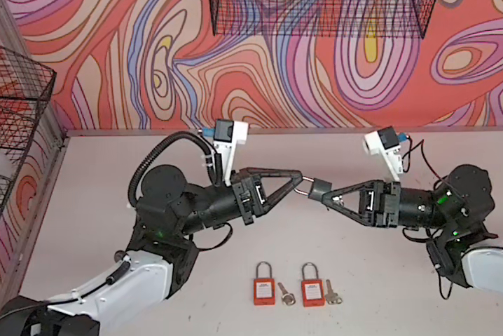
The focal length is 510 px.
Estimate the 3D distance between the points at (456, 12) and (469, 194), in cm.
54.5
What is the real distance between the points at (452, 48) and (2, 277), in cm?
105.4
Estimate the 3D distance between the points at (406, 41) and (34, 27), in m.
0.780
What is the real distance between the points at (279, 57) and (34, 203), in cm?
63.8
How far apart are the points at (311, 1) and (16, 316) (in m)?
0.809
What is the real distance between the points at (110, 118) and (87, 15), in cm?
27.7
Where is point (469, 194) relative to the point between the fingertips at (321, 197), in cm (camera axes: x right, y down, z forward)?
18.7, -0.6, -8.3
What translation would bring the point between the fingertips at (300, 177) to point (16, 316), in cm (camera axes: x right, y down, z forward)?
-27.1, 12.8, -27.9
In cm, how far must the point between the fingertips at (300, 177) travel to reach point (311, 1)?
46.3
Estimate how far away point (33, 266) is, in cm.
101.0
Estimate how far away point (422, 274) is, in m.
0.998
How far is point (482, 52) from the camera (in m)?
1.137
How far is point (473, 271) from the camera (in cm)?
67.7
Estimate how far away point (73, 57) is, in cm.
111.3
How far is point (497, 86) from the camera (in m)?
1.206
